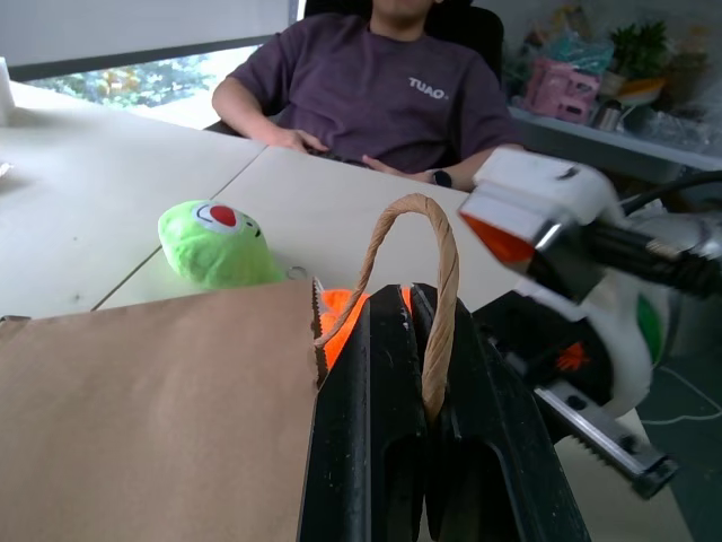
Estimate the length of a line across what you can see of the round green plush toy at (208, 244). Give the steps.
Real size ≈ 7.2 cm
Edge pixels: (164, 249), (263, 238)
Apparent size = sqrt((263 - 164)^2 + (249 - 238)^2) = 100 px
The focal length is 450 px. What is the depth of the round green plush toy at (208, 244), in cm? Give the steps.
Depth = focal length * real size / apparent size = 450 * 7.2 / 100 = 32.4 cm
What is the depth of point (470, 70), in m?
0.952
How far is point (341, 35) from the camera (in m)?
0.986
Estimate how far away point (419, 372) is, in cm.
6.5
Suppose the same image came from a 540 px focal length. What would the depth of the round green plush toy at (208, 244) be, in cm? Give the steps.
Depth = focal length * real size / apparent size = 540 * 7.2 / 100 = 38.9 cm
